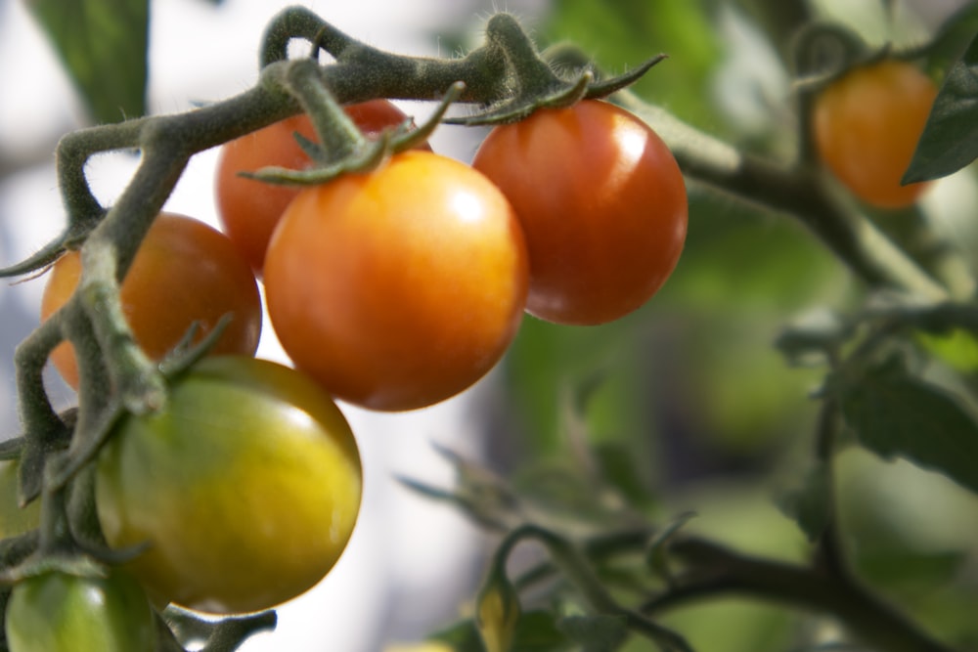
What is the distance between the camera and the orange tomato at pixel column 398, row 281? Reply in plain English.
Answer: 195 mm, roughly.
Estimate the distance between the camera and the tomato cluster at pixel column 347, row 334. Reply in plain English.
Answer: Around 196 mm.
Could you check if the tomato at pixel column 232, row 487 is closer to the camera than 400 mm? Return a boolean.
Answer: True
